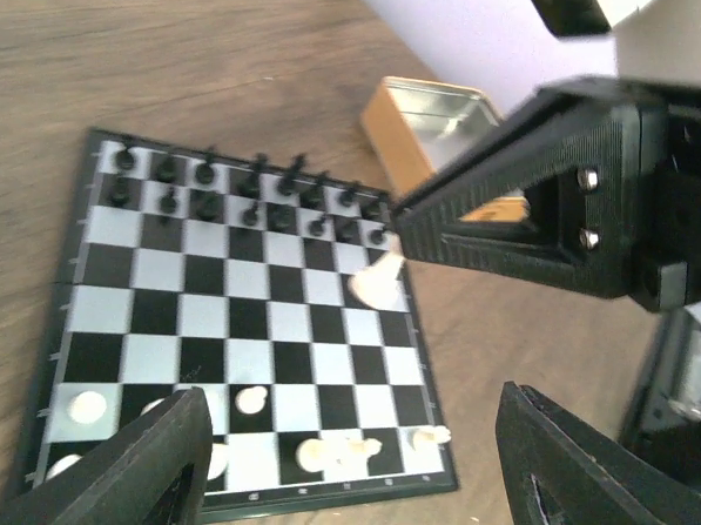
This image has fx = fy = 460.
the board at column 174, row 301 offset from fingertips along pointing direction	19.8 cm.
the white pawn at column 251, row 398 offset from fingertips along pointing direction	15.6 cm.
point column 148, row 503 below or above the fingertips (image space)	Below.
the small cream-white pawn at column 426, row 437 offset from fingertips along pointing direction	17.6 cm.
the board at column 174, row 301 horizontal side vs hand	Left.
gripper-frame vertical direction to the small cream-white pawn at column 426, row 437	Down.
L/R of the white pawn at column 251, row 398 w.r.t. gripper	Left.
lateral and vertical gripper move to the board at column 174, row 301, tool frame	12.3 cm left, 9.4 cm down.
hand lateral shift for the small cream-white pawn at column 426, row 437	5.4 cm right.
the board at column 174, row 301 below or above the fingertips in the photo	Above.
